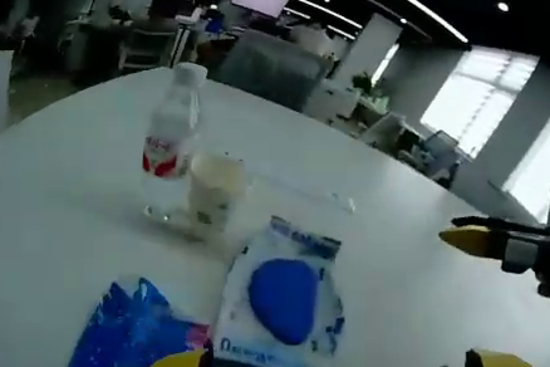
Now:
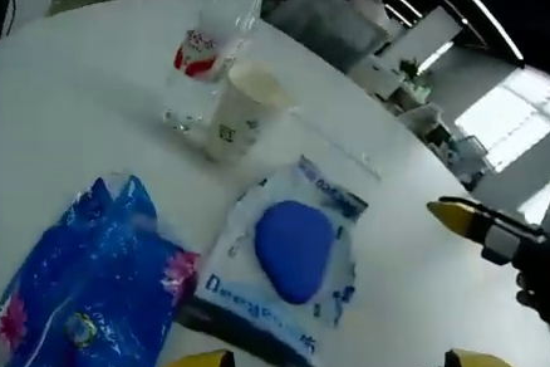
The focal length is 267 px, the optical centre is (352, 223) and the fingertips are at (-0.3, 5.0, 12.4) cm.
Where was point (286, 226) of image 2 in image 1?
[273, 282]
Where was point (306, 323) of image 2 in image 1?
[307, 358]
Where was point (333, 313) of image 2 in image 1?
[329, 345]
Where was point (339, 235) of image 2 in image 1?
[322, 276]
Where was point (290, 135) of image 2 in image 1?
[259, 195]
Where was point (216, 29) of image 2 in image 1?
[169, 132]
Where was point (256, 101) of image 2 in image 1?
[221, 189]
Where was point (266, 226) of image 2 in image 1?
[257, 287]
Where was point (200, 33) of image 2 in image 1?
[157, 138]
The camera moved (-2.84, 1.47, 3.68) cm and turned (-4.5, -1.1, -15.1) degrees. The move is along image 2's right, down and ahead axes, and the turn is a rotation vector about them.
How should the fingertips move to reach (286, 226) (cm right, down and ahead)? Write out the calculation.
Match in image 1: (273, 282)
Lens distortion: too large to triangulate
Depth ≈ 21.9 cm
Right of the camera = (x − centre x) × depth / focal length = (286 − 352) × 21.9 / 267 = -5.4 cm
Down from the camera = (y − centre y) × depth / focal length = (226 − 223) × 21.9 / 267 = 0.2 cm
Offset = (right, down, depth) − fingertips = (-5.4, 0.2, 21.9) − (-0.3, 5.0, 12.4) = (-5.1, -4.8, 9.5) cm
Would closing now pinch that exact spot? no
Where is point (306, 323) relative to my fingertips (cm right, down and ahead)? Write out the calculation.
Match in image 1: (307, 358)
Lens distortion: too large to triangulate
Depth ≈ 19.1 cm
Right of the camera ≈ -3.5 cm
Down from the camera ≈ 7.6 cm
Offset = (right, down, depth) − fingertips = (-3.5, 7.6, 19.1) − (-0.3, 5.0, 12.4) = (-3.2, 2.6, 6.7) cm
Would closing now pinch that exact spot? no
